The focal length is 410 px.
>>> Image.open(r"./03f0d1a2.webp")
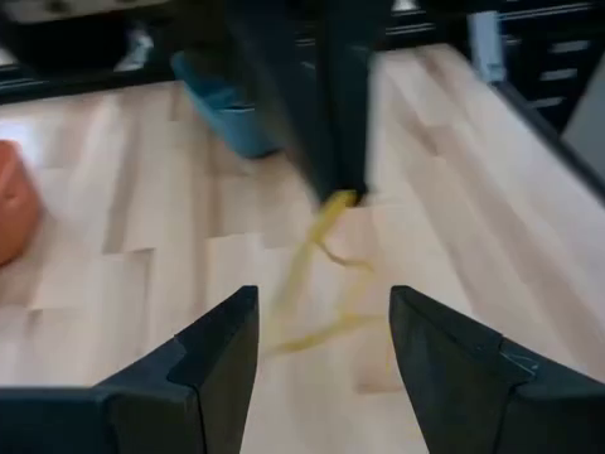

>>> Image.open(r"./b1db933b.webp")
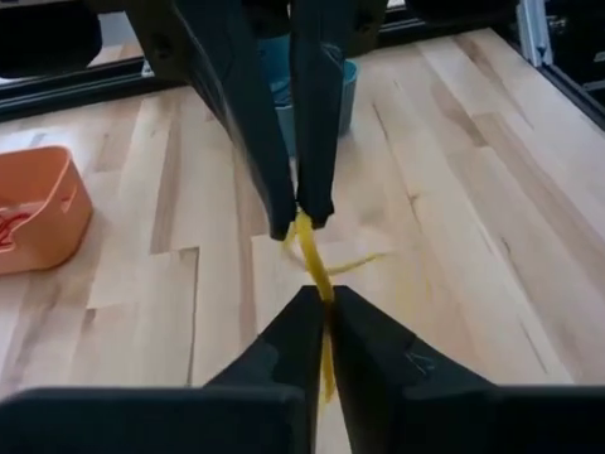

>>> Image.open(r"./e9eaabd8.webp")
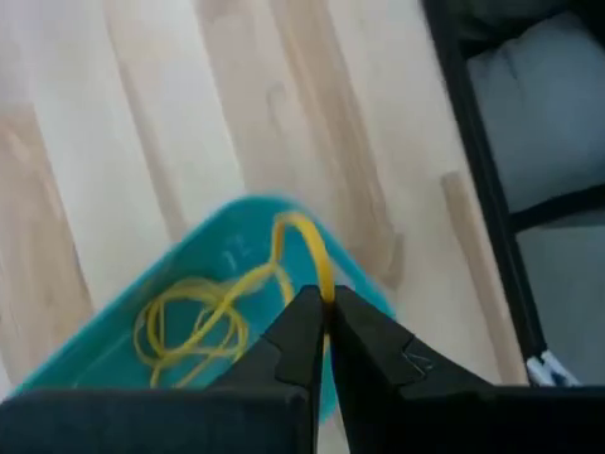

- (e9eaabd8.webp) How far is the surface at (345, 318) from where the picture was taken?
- About 0.085 m
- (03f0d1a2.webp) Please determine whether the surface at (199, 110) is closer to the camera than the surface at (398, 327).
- Nope
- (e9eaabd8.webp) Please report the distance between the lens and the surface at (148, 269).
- About 0.195 m
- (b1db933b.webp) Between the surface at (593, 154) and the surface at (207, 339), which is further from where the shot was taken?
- The surface at (593, 154)
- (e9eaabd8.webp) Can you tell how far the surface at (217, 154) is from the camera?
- About 0.216 m
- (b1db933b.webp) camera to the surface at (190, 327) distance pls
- About 0.282 m
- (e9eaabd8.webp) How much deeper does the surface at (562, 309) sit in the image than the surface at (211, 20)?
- About 0.055 m
